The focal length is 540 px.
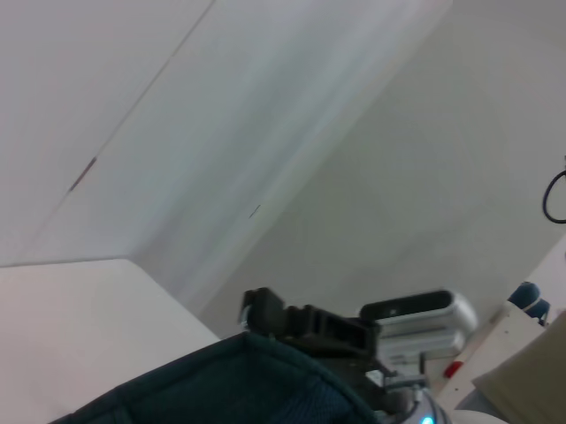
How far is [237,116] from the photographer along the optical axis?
763mm

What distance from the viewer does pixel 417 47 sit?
5.157 feet

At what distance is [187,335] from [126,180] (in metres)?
0.237

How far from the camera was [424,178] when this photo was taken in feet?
5.282

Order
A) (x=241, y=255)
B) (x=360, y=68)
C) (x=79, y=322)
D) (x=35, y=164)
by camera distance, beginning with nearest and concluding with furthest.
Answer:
(x=35, y=164) → (x=79, y=322) → (x=360, y=68) → (x=241, y=255)

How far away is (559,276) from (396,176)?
0.615m

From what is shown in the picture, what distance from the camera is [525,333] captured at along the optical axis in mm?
1603

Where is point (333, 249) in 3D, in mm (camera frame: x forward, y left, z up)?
(1621, -171, -106)

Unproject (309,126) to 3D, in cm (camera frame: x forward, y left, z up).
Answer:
(114.4, -6.8, 18.7)

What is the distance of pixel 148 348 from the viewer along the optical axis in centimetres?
62.4

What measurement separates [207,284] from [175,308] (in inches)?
25.25

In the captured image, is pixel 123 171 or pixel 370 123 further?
pixel 370 123

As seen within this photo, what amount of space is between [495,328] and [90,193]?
1374 mm

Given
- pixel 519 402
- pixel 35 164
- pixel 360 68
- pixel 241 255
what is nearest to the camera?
pixel 35 164

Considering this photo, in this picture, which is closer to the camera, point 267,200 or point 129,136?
point 129,136

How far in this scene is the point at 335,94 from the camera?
113.4cm

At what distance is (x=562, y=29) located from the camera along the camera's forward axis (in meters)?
1.545

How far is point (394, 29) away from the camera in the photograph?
1168 millimetres

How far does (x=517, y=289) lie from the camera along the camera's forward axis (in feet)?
5.492

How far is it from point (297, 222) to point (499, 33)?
31.57 inches

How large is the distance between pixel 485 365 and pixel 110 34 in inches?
60.11

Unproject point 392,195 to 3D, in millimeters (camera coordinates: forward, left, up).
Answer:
(1616, -345, 57)
